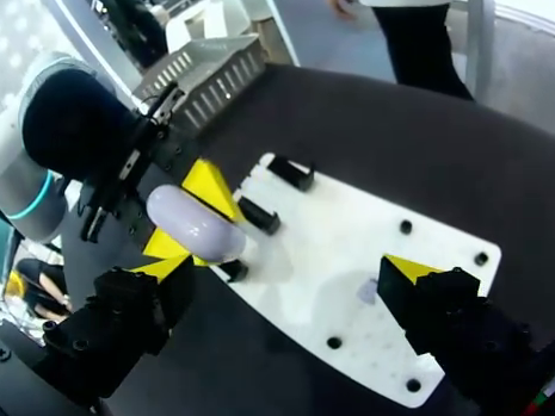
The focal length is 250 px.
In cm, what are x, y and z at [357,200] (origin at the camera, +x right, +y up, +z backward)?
(8.0, 0.6, -24.6)

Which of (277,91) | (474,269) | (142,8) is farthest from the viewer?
(142,8)

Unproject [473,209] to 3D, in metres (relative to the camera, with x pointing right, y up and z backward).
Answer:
(0.186, -0.009, -0.190)

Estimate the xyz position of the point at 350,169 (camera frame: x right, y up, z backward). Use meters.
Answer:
(0.081, 0.042, -0.270)

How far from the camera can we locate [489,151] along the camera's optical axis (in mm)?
201

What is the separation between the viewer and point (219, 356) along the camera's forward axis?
0.232 metres

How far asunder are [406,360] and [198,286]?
231 millimetres

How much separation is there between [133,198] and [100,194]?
2.6 cm

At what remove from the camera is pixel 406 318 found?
3.18 inches

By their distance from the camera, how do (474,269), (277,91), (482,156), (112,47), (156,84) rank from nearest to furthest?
1. (474,269)
2. (482,156)
3. (277,91)
4. (156,84)
5. (112,47)

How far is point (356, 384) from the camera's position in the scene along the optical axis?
17.0 centimetres

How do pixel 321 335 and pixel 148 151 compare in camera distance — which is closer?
pixel 148 151

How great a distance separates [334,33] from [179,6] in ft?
14.492

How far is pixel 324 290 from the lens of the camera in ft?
0.723

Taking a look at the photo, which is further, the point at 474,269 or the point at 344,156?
the point at 344,156

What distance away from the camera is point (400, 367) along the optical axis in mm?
158

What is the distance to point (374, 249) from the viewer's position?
21.7cm

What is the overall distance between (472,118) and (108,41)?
2.562 meters

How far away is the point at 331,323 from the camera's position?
0.666ft

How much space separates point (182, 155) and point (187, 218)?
5.9 centimetres

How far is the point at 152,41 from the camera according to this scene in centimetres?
233.6

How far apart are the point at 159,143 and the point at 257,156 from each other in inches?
7.28

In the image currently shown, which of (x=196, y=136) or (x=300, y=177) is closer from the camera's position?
(x=300, y=177)
